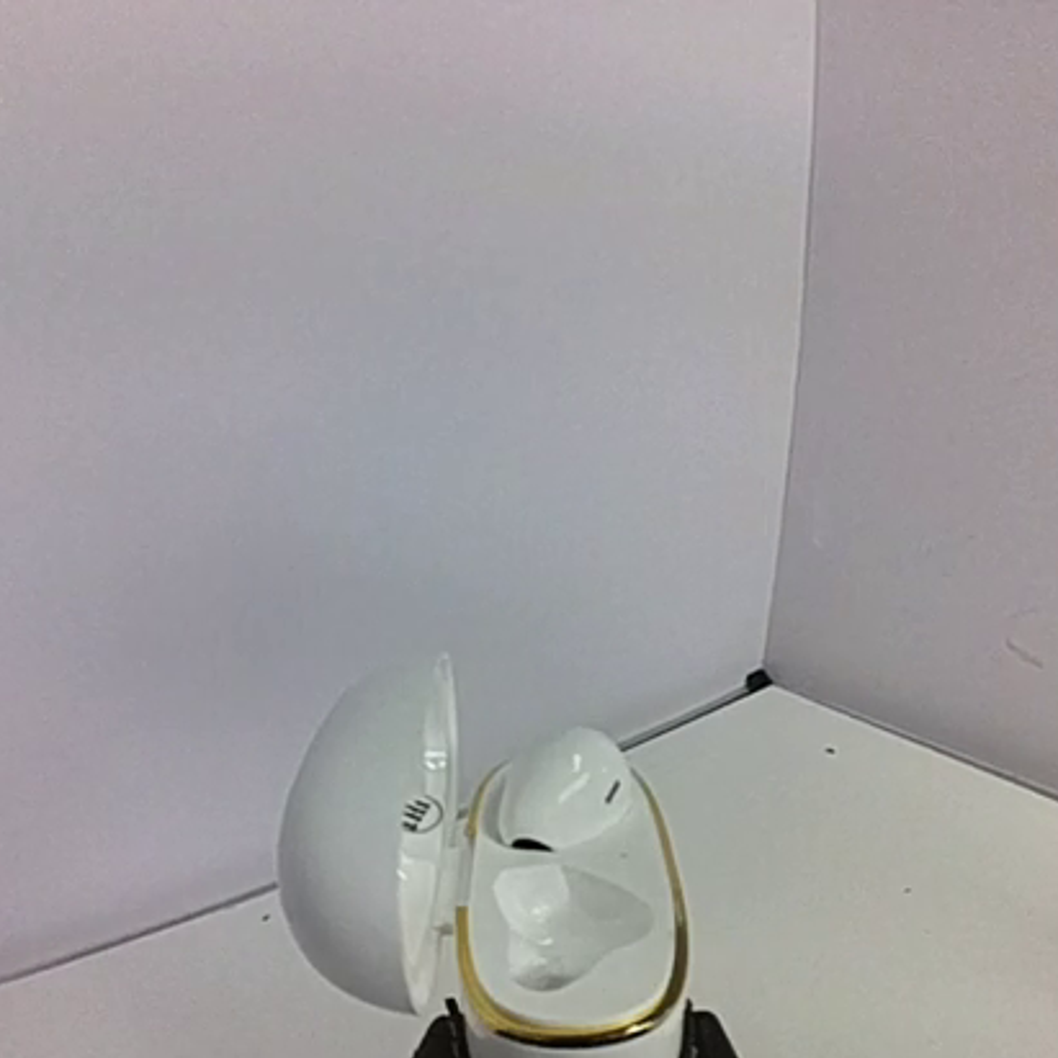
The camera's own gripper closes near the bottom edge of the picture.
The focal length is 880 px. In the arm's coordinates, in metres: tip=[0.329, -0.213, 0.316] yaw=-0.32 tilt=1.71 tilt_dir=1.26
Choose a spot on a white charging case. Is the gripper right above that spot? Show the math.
White charging case: at (570, 933)
Spot straight below the gripper: (575, 1056)
Offset right in the image ≈ -0.002 m
Offset up in the image ≈ -0.004 m
Image right, in the arm's axes = (cos(yaw), sin(yaw)) = (cos(-0.32), sin(-0.32)) = (0.949, -0.315)
Image up, in the arm's axes = (-sin(yaw), cos(yaw)) = (0.315, 0.949)
Move = offset right × image right + offset up × image up = -0.002 × (0.949, -0.315) + (-0.004) × (0.315, 0.949) = (-0.003, -0.003) m
Target = tip + move = (0.329, -0.213) + (-0.003, -0.003) = (0.326, -0.216) m
Distance to move = √((-0.003)² + (-0.003)²) = 0.004 m
Lined up (within 0.02 m)? 0.004 < 0.02, so yes
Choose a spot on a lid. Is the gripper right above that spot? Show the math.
Lid: at (371, 812)
Spot straight below the gripper: (575, 1056)
Offset right in the image ≈ -0.022 m
Offset up in the image ≈ 0.002 m
Image right, in the arm's axes = (cos(yaw), sin(yaw)) = (cos(-0.32), sin(-0.32)) = (0.949, -0.315)
Image up, in the arm's axes = (-sin(yaw), cos(yaw)) = (0.315, 0.949)
Move = offset right × image right + offset up × image up = -0.022 × (0.949, -0.315) + 0.002 × (0.315, 0.949) = (-0.020, 0.009) m
Target = tip + move = (0.329, -0.213) + (-0.020, 0.009) = (0.309, -0.204) m
Distance to move = √((-0.020)² + 0.009²) = 0.022 m
Lined up (within 0.02 m)? 0.022 ≥ 0.02, so no
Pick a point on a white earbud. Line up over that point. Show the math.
White earbud: at (570, 786)
Spot straight below the gripper: (575, 1056)
Offset right in the image ≈ -0.002 m
Offset up in the image ≈ 0.013 m
Image right, in the arm's axes = (cos(yaw), sin(yaw)) = (cos(-0.32), sin(-0.32)) = (0.949, -0.315)
Image up, in the arm's axes = (-sin(yaw), cos(yaw)) = (0.315, 0.949)
Move = offset right × image right + offset up × image up = -0.002 × (0.949, -0.315) + 0.013 × (0.315, 0.949) = (0.002, 0.013) m
Target = tip + move = (0.329, -0.213) + (0.002, 0.013) = (0.331, -0.200) m
Distance to move = √(0.002² + 0.013²) = 0.013 m
Lined up to begin with (within 0.02 m)? 0.013 < 0.02, so yes
